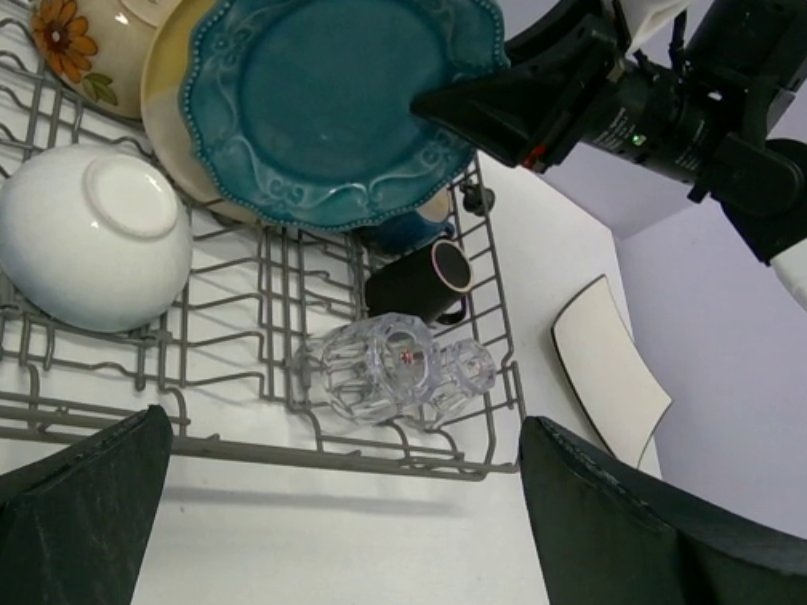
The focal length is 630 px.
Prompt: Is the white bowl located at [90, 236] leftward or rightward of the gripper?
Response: Confirmed: left.

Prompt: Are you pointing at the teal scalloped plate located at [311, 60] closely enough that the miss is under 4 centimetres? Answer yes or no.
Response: No

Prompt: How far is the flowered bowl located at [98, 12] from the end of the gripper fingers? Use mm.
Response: roughly 387 millimetres

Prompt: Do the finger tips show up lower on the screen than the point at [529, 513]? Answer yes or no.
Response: No.

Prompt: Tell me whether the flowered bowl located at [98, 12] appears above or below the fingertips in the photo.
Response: The flowered bowl located at [98, 12] appears above the fingertips in the photo.

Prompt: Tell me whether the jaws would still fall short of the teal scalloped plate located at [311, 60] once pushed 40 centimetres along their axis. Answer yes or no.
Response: No

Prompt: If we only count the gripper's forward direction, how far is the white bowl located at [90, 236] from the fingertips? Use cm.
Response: I'd say 18.2 centimetres.

